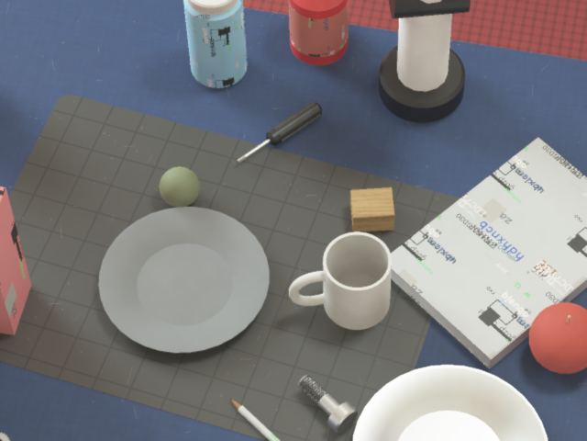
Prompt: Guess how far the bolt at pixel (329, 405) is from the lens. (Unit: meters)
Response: About 1.83m.

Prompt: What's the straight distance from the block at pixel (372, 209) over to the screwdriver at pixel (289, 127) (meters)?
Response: About 0.15m.

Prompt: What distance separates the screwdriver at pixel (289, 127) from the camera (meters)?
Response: About 2.02m.

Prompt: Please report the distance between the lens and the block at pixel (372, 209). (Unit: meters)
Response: About 1.95m.

